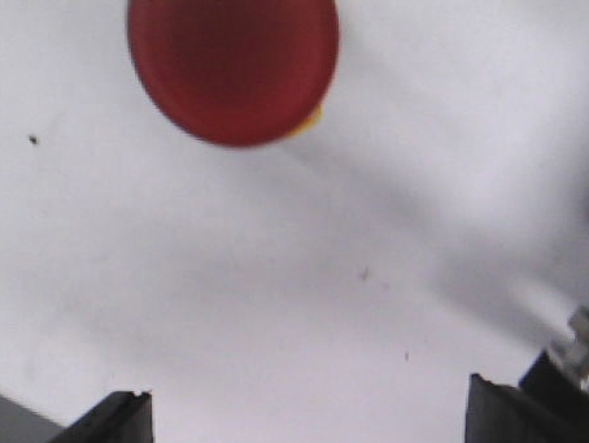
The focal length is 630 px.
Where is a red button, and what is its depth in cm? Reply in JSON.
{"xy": [239, 70], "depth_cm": 11.6}
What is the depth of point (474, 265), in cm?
21.1
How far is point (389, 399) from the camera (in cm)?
22.9
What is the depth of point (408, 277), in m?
0.21
